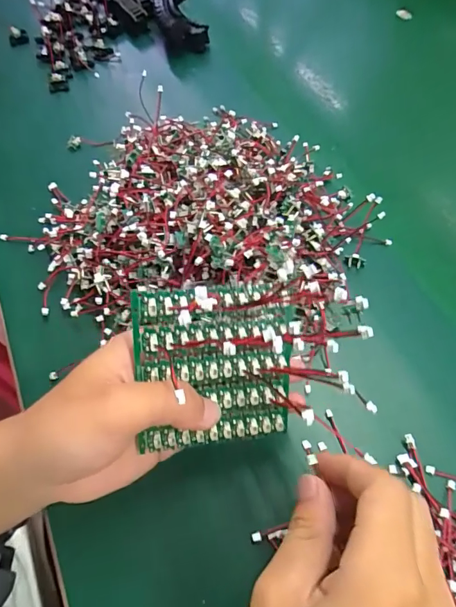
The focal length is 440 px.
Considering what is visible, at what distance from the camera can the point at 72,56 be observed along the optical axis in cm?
51.2

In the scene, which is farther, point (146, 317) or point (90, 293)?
point (90, 293)

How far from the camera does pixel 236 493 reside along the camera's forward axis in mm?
271

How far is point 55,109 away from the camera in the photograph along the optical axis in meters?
0.486

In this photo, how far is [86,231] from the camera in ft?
1.145

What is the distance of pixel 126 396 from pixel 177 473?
9.7 centimetres

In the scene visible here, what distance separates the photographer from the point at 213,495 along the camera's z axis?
0.271m

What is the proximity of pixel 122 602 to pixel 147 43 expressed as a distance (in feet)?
1.889

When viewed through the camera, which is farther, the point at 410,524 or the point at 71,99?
the point at 71,99

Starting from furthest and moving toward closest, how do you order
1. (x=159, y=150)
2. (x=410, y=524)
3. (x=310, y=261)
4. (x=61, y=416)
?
(x=159, y=150) > (x=310, y=261) > (x=61, y=416) > (x=410, y=524)

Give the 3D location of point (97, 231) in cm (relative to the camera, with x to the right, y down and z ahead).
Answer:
(-10.3, -5.7, 34.8)

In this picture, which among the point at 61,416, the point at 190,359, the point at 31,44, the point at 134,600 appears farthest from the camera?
the point at 31,44

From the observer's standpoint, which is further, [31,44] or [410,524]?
[31,44]

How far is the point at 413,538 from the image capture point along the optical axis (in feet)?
0.537

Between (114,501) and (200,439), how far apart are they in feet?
0.266

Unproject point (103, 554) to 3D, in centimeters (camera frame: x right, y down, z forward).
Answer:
(-7.4, 15.0, 26.4)

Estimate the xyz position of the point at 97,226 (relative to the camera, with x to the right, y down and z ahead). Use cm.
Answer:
(-10.3, -6.1, 34.9)

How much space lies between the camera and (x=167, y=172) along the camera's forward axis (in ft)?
1.207

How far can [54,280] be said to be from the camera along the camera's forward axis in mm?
347

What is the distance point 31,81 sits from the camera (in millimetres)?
509

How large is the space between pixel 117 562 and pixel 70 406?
124 mm

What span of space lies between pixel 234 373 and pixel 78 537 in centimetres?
14.3
